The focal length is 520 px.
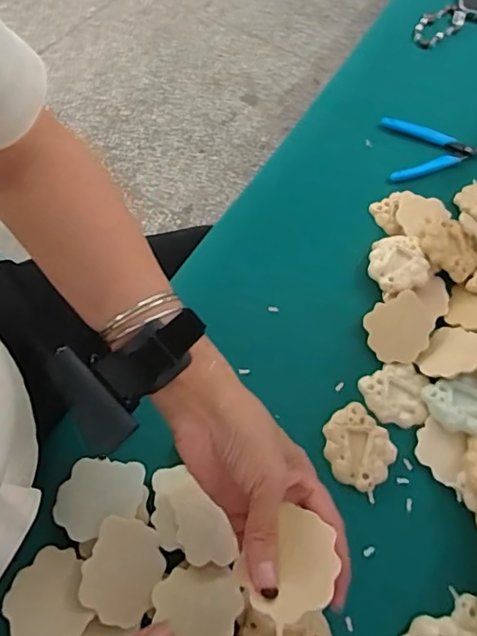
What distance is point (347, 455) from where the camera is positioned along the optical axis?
1.502 feet

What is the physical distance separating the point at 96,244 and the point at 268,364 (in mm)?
222

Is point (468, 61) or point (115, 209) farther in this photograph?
point (468, 61)

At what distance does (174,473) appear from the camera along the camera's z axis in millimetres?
440

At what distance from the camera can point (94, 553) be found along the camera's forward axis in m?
0.398

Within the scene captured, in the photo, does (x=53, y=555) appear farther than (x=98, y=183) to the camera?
Yes

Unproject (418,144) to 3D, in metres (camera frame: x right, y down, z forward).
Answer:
(0.215, -0.208, 0.602)

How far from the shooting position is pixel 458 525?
44.6 cm

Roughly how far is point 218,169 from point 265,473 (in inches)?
49.56

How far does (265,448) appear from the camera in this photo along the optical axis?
1.064ft

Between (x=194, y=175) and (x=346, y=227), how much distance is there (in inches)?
38.60

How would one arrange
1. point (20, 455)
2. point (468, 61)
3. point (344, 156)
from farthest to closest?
point (468, 61) → point (344, 156) → point (20, 455)

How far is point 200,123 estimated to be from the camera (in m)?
1.522

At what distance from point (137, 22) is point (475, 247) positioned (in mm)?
1610

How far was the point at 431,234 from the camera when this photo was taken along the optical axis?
52.5 cm

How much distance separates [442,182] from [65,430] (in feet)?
1.529

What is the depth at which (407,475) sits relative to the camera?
46.1 cm

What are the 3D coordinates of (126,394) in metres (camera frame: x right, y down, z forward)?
(-0.071, 0.047, 0.343)

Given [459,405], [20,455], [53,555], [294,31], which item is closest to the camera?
[20,455]

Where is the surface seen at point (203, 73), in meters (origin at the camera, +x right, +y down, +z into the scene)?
(-0.116, -0.793, 1.604)

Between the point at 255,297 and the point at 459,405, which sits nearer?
the point at 459,405

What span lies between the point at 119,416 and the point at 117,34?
1.687m

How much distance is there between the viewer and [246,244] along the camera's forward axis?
0.546 meters
